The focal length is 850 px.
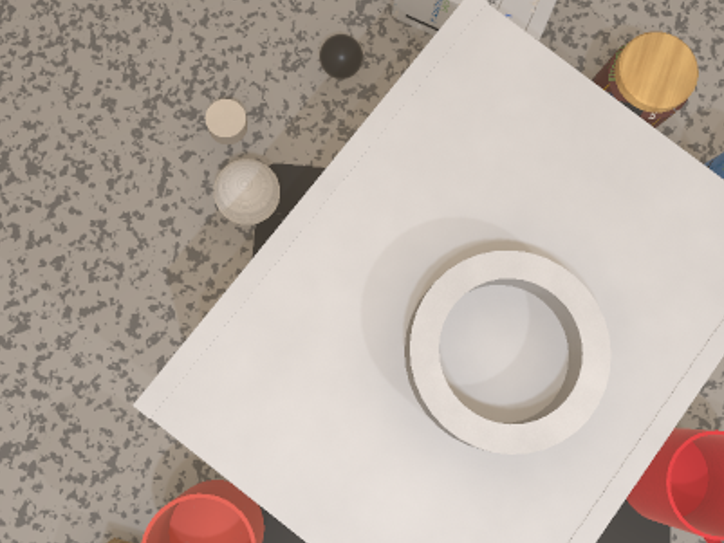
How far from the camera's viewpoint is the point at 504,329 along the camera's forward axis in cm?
46.8

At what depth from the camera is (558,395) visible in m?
0.458

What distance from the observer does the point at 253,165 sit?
0.712 m

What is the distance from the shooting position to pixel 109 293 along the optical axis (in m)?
0.738

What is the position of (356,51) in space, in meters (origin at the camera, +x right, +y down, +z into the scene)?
(-0.005, -0.195, 0.750)

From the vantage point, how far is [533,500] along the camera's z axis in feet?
1.490

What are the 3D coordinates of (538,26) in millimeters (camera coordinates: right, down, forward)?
(151, -210, 723)

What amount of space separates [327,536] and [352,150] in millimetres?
211

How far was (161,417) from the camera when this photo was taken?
448 millimetres

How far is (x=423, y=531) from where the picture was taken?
1.470 ft

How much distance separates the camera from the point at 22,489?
708 mm
